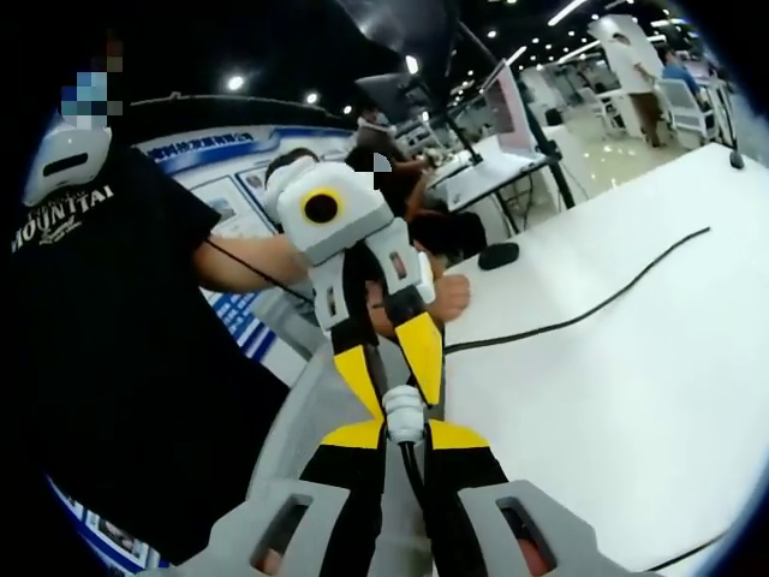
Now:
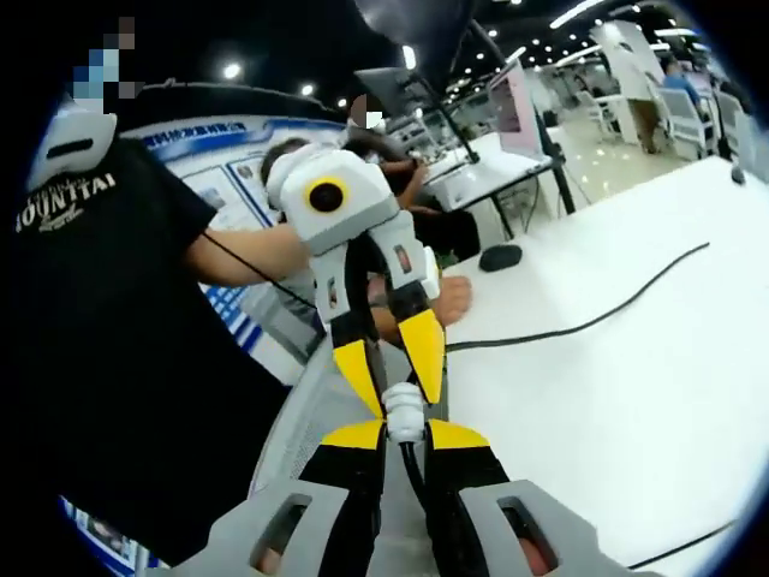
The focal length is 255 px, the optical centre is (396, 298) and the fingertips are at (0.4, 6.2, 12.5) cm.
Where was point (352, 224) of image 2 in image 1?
[348, 233]
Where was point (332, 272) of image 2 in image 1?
[330, 280]
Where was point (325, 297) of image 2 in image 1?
[324, 305]
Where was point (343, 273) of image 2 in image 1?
[340, 281]
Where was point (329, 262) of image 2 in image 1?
[327, 271]
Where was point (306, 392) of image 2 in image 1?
[306, 393]
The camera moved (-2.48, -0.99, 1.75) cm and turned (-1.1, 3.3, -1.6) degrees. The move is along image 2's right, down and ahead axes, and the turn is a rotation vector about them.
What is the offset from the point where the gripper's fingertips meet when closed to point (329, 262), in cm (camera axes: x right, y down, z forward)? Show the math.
Same point in image 1: (327, 271)
Lens distortion: too large to triangulate
Estimated depth ≈ 17.1 cm
Right of the camera = (x - centre x) · depth / focal length = (329 - 396) · 17.1 / 255 = -4.5 cm
Down from the camera = (y - centre y) · depth / focal length = (262 - 298) · 17.1 / 255 = -2.4 cm
Offset = (right, down, depth) - fingertips = (-4.5, -2.4, 17.1) - (0.4, 6.2, 12.5) = (-4.9, -8.6, 4.6) cm
Would the fingertips close on that exact spot? no
